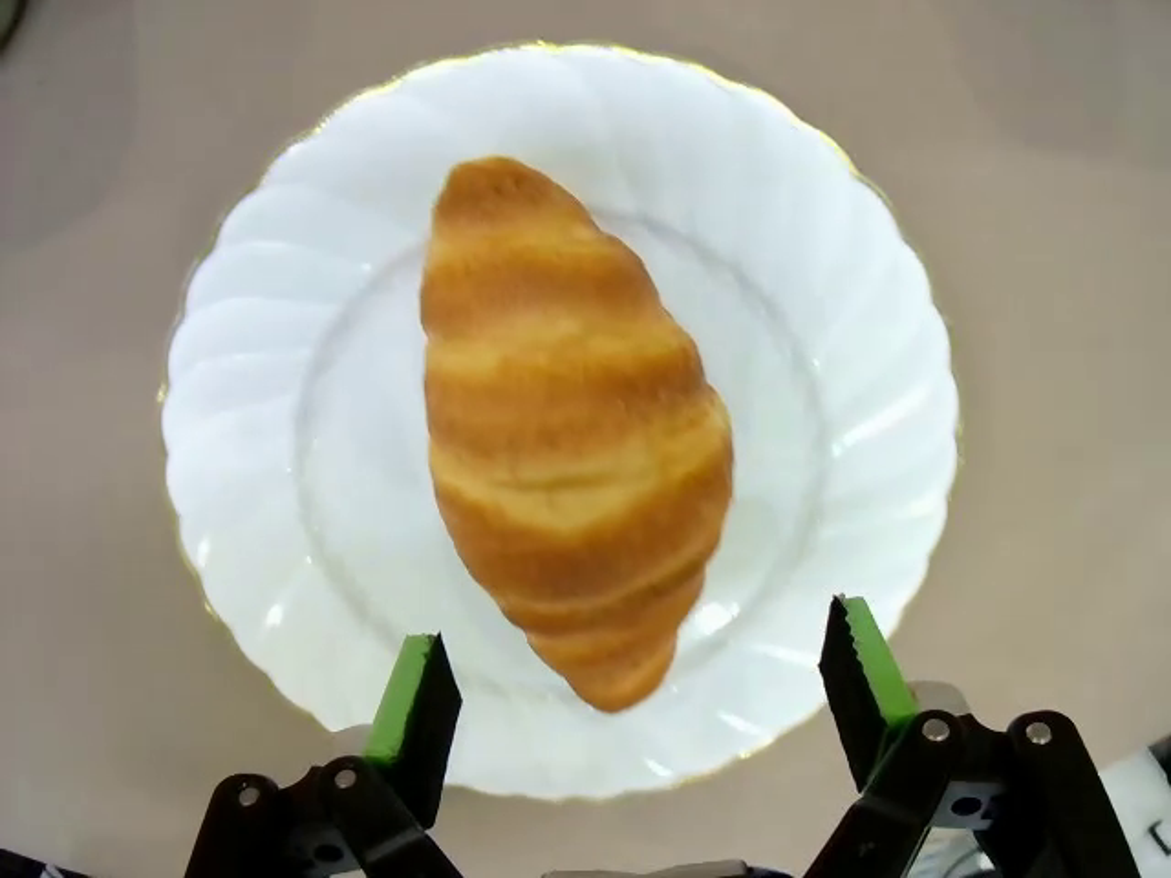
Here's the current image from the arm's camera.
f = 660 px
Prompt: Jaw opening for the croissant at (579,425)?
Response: 6.6 cm.

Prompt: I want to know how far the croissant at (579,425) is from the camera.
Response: 12.9 cm.

